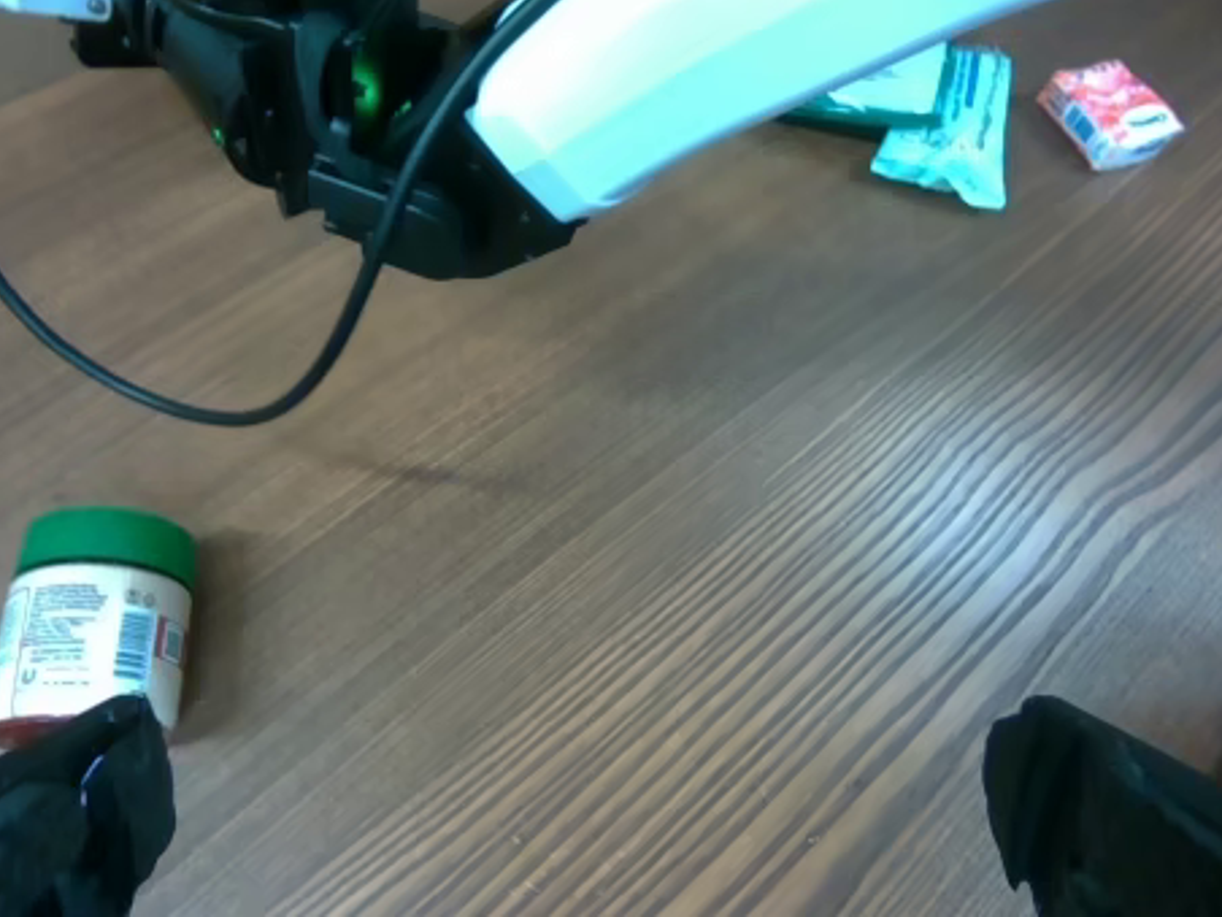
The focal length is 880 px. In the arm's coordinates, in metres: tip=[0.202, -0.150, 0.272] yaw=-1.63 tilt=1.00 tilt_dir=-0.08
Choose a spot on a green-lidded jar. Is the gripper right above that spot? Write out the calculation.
Green-lidded jar: at (98, 593)
Going straight down, the gripper lands at: (560, 897)
Gap right in the image: about -0.177 m
Gap up in the image: about 0.095 m
Image right, in the arm's axes = (cos(yaw), sin(yaw)) = (cos(-1.63), sin(-1.63)) = (-0.059, -0.998)
Image up, in the arm's axes = (-sin(yaw), cos(yaw)) = (0.998, -0.059)
Move = gap right * image right + gap up * image up = -0.177 * (-0.059, -0.998) + 0.095 * (0.998, -0.059) = (0.105, 0.171) m
Target = tip + move = (0.202, -0.150) + (0.105, 0.171) = (0.307, 0.021) m
Length of the move = sqrt(0.105^2 + 0.171^2) = 0.201 m
Lined up (within 0.02 m)? 0.201 >= 0.02, so no
